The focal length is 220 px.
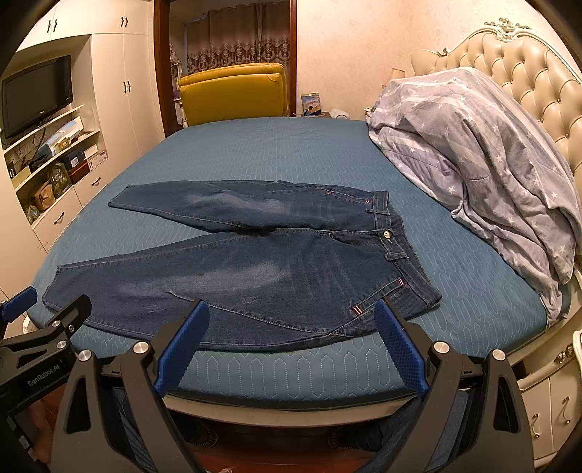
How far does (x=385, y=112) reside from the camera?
1.089 meters

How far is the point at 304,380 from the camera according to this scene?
10.72 inches

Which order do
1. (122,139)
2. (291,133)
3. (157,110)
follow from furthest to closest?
(157,110) > (122,139) > (291,133)

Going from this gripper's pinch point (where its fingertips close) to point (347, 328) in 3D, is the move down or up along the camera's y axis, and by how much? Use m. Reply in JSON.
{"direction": "down", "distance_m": 0.095}

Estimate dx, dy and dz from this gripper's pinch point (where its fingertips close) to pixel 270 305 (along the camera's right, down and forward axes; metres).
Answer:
(-0.038, 0.063, 0.215)

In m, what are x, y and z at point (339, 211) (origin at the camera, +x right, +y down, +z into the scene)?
(0.113, -0.075, 0.538)

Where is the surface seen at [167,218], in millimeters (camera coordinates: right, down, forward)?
(-333, -63, 526)

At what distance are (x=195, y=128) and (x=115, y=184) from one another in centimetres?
88.3

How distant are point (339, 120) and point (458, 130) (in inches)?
51.07

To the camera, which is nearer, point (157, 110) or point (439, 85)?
point (439, 85)

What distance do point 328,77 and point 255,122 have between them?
135.3 centimetres

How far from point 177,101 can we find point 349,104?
7.416 feet

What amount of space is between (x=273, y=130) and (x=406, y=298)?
121.9cm

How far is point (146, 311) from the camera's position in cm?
31.6

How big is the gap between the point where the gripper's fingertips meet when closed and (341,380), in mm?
225

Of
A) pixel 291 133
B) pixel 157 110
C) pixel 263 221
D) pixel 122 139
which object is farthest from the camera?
pixel 157 110

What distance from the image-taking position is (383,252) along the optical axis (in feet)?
1.406

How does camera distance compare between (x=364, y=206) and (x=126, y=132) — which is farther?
(x=126, y=132)

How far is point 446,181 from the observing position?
1.932 feet

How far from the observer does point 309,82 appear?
206.5 centimetres

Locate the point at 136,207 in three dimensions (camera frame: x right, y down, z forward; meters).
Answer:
(-0.488, -0.107, 0.566)

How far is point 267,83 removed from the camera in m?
1.396

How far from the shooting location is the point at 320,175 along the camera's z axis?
742 mm

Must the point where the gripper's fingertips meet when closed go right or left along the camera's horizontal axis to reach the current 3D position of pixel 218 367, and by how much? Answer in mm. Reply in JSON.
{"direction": "left", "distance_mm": 112}

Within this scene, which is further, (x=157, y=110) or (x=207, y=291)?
(x=157, y=110)

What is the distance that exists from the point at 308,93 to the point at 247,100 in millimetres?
1021

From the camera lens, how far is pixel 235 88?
1.397 m
